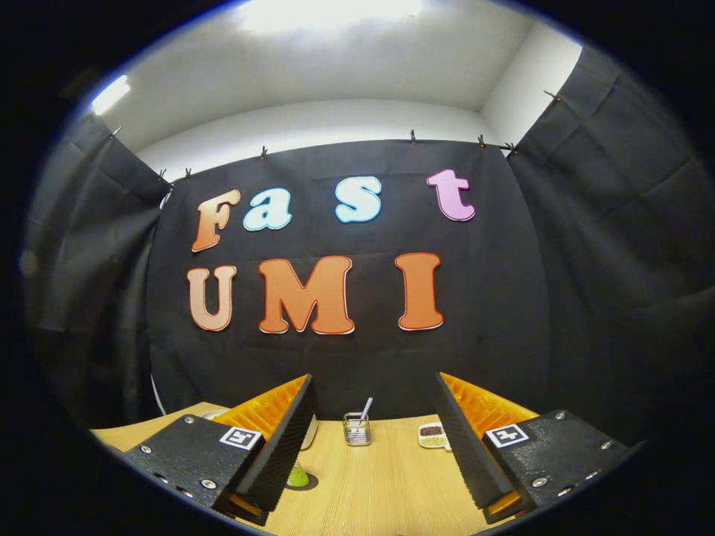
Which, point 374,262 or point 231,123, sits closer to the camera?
point 374,262

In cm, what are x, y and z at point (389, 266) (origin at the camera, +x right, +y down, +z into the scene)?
(10.3, -0.7, 77.8)

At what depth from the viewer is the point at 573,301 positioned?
61.3 cm

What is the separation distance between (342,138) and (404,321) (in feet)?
4.853

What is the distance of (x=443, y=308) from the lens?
0.724m

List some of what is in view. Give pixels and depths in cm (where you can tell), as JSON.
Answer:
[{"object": "white ceiling", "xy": [340, 67]}, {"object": "small wire-mesh holder", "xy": [357, 430]}, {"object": "black cloth wall", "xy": [340, 358], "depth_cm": 70.7}, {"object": "small white dish", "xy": [433, 435], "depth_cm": 46.1}, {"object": "dark round coaster", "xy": [311, 482]}]

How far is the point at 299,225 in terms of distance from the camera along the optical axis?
0.863m

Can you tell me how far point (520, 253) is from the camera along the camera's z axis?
75.8 centimetres

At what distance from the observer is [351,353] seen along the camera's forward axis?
0.708 meters

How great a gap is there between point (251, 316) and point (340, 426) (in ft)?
1.686

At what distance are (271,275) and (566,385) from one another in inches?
46.43

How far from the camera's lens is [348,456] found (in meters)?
0.417

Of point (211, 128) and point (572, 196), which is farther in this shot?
point (211, 128)

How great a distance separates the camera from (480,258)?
0.765m

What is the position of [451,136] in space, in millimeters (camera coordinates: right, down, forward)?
(705, -1189, 1537)

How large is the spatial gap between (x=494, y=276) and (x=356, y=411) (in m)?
0.694

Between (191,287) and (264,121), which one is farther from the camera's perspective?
(264,121)

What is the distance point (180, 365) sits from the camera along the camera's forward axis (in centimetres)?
74.7
